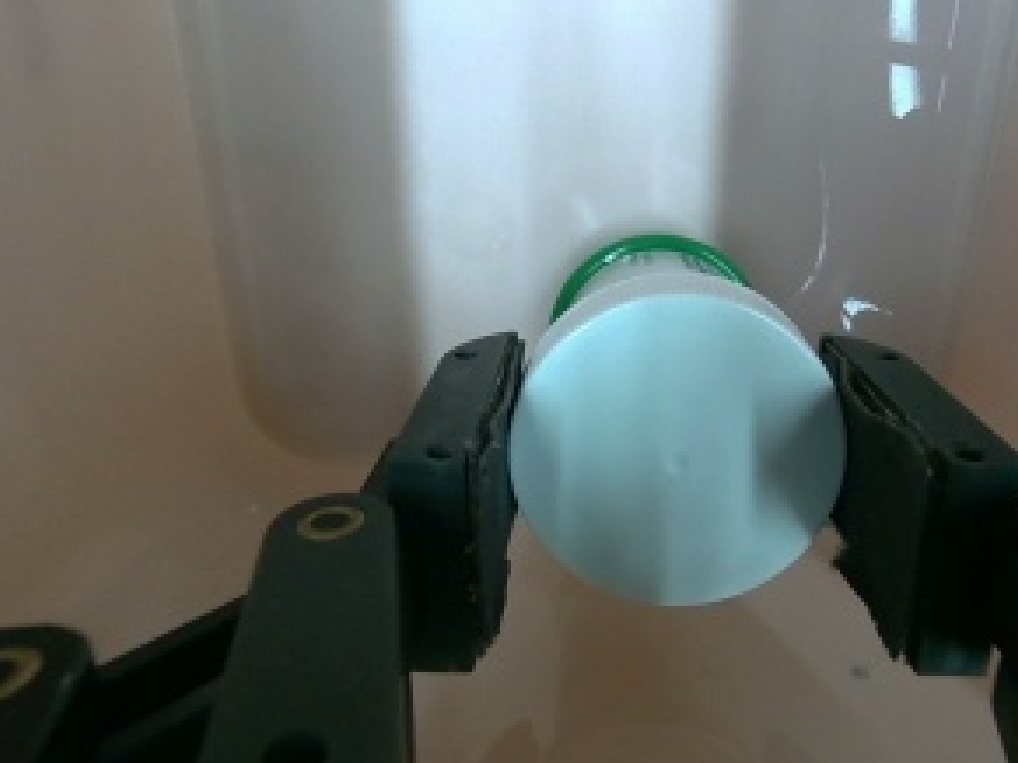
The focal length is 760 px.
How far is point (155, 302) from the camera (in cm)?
14.1
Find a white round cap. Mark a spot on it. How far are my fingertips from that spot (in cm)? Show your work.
Where the fingertips would meet: pixel (660, 389), depth ~ 11.2 cm
White round cap: pixel (676, 435), depth ~ 8.6 cm
Ahead = object depth - fingertip depth = 8.6 - 11.2 = -2.6 cm
Right of the fingertips ~ 0.0 cm
Down from the fingertips ~ 0.4 cm
Total distance = sqrt(ahead**2 + right**2 + down**2) = sqrt((-2.6)**2 + 0.0**2 + 0.4**2) = 2.6 cm
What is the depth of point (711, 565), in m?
0.09
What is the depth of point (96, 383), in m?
0.15
